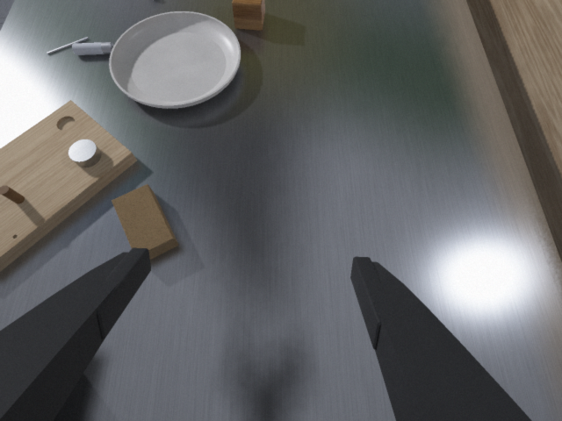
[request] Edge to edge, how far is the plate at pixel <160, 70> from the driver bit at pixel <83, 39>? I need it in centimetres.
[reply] 6.0
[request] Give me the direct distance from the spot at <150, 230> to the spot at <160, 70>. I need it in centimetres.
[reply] 23.4
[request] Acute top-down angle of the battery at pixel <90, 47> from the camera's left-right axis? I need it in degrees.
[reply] 4
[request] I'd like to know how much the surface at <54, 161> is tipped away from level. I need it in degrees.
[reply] 0
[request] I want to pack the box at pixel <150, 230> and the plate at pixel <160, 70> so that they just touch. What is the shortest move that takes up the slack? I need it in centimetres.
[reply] 10.6
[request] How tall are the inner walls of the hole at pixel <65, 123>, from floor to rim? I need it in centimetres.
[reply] 0.4
